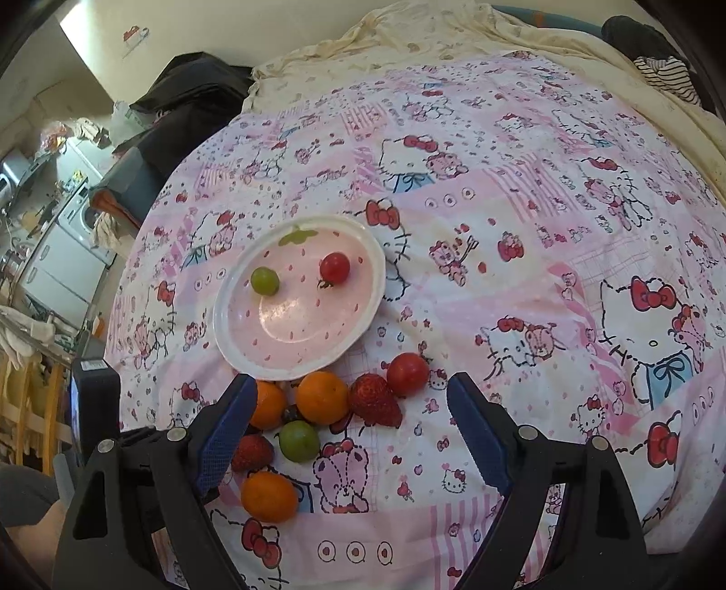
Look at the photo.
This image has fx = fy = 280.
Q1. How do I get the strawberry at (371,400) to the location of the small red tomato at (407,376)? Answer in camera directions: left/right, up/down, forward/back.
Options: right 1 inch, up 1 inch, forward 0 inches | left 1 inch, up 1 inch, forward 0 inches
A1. right 1 inch, up 1 inch, forward 0 inches

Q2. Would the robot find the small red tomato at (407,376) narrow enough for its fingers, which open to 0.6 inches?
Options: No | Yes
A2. No

